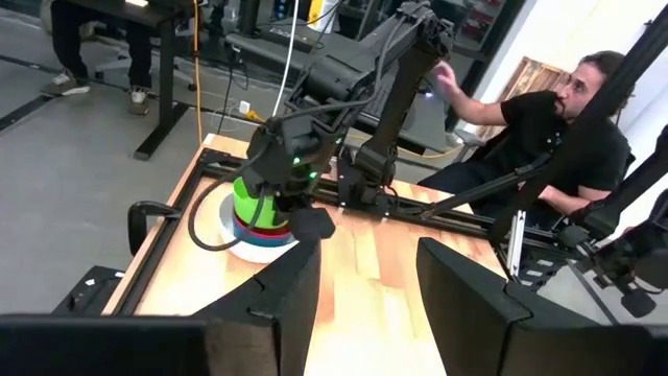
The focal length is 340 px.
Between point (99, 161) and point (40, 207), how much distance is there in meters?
0.402

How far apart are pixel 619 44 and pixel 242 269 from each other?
369.7cm

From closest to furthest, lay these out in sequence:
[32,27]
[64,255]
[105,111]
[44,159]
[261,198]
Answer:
[261,198] → [64,255] → [44,159] → [105,111] → [32,27]

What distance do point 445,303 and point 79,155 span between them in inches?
88.75

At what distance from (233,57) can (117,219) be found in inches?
39.01

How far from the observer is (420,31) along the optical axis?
0.493 metres

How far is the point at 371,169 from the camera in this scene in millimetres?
726

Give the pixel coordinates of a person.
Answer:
(558, 125)

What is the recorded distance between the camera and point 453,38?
535 millimetres

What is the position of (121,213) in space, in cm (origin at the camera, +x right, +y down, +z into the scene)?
(-102.8, 10.6, 159.9)

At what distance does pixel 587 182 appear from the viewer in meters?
1.284

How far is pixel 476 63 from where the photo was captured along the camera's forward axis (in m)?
3.490

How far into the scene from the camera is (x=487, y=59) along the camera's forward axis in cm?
336.4

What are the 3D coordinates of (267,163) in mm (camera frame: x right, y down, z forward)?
(-85, -34, 417)

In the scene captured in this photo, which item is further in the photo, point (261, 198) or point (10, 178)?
point (10, 178)

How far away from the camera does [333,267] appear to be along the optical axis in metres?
0.639

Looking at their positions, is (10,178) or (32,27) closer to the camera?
(10,178)

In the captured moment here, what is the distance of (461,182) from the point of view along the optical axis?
55.22 inches
